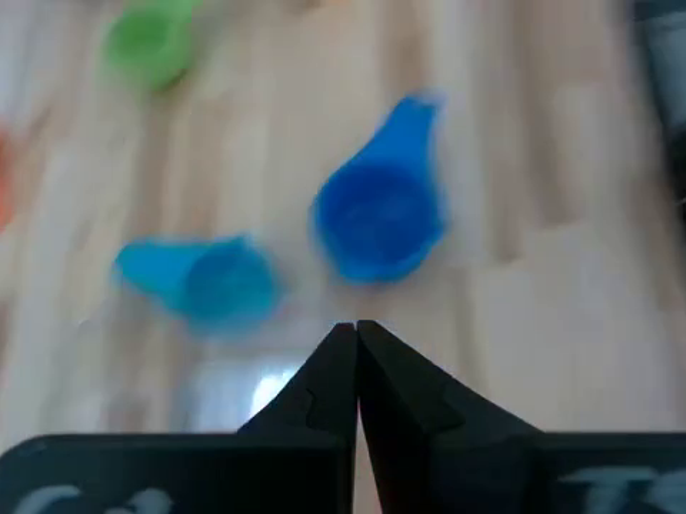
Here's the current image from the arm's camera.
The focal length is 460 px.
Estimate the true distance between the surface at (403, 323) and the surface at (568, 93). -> 21.5 centimeters
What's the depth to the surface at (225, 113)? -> 40.3 centimeters
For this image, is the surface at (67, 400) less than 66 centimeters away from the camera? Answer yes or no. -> yes
